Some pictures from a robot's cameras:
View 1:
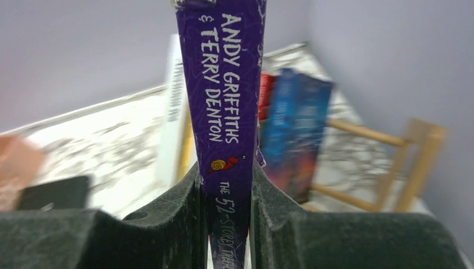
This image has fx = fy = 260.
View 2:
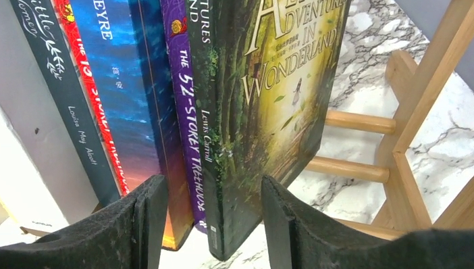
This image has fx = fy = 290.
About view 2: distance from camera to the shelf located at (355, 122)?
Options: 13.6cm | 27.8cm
27.8cm
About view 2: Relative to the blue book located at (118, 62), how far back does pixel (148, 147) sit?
2.3cm.
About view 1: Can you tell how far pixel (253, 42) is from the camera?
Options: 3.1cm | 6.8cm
6.8cm
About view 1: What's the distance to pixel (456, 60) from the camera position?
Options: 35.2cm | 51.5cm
35.2cm
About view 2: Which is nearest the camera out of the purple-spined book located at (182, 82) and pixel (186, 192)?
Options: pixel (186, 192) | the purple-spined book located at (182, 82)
the purple-spined book located at (182, 82)
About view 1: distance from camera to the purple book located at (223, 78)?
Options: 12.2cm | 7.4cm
7.4cm
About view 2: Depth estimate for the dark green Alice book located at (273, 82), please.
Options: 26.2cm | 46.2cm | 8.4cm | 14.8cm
14.8cm
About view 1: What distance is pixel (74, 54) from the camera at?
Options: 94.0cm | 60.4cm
60.4cm
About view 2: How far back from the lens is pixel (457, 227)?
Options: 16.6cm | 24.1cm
16.6cm
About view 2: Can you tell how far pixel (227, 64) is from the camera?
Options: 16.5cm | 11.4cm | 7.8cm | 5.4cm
11.4cm
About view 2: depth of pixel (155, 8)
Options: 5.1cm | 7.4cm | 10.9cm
10.9cm
